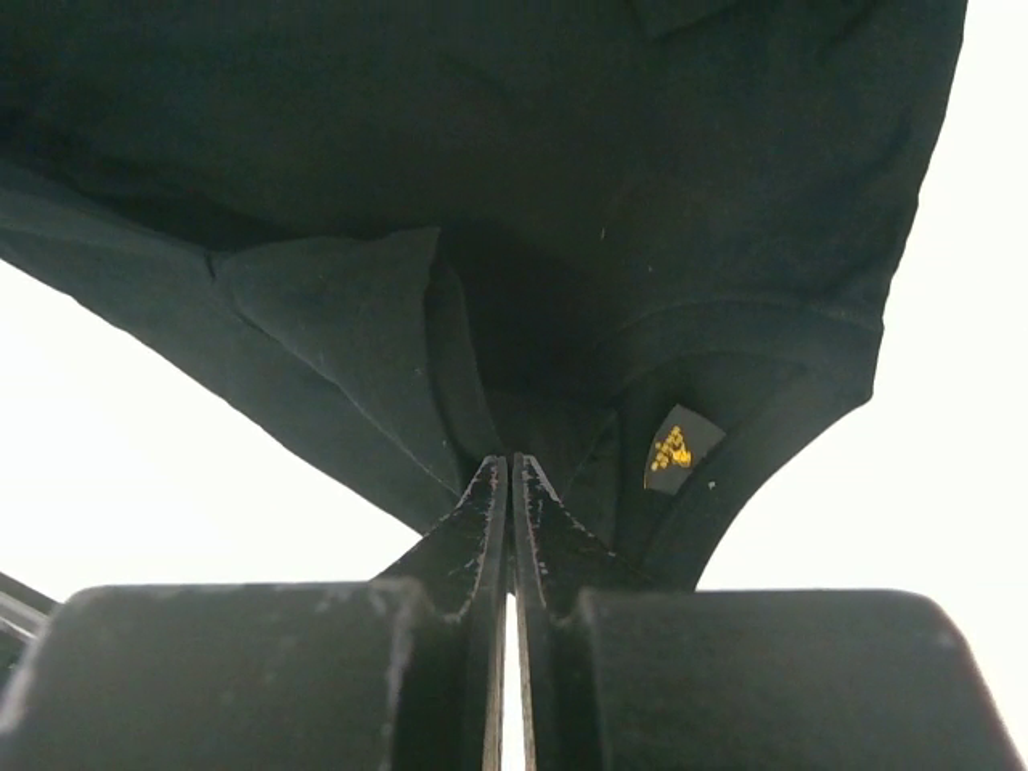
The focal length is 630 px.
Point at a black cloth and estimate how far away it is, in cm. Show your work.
Position in the image: (251, 156)
Opposite edges: (68, 293), (887, 293)
Size in pixels = 887 - 68 = 819 px
Physical size ≈ 43.6 cm
Depth = focal length × physical size / size in pixels = 630 × 43.6 / 819 = 33.5 cm
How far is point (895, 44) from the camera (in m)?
0.269
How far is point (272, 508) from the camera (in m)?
0.401
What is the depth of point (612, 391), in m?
0.332
